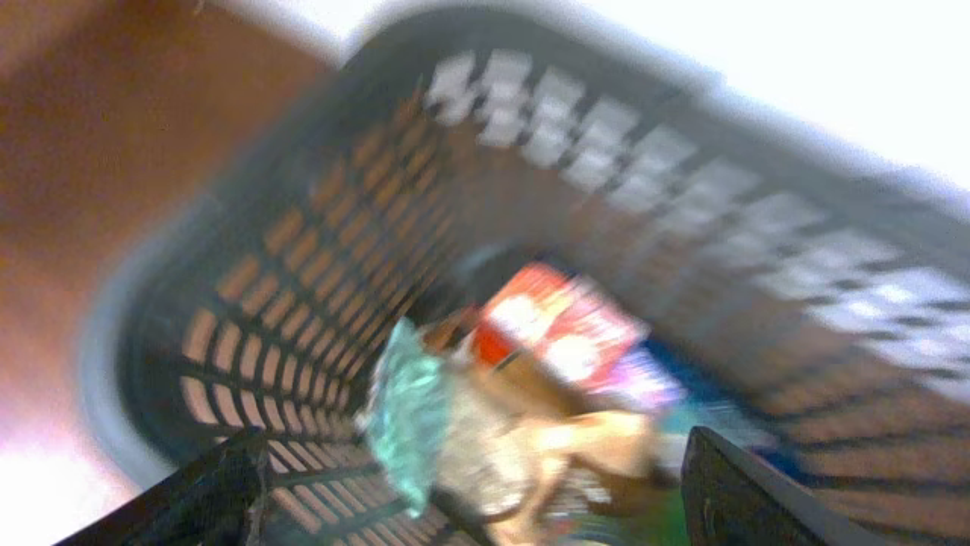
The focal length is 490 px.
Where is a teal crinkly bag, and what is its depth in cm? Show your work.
Pixel: (402, 422)
Opposite edges: (368, 407), (445, 427)
Apparent size = √((445 - 368)² + (427 - 407)²) = 80 px
True size ≈ 6.8 cm
Distance from the camera = focal length · true size / apparent size = 490 · 6.8 / 80 = 41.6 cm
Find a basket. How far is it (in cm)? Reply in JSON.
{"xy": [782, 290], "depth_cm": 30.7}
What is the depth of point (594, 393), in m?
0.39
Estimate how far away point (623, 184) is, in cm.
32.5
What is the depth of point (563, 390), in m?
0.40
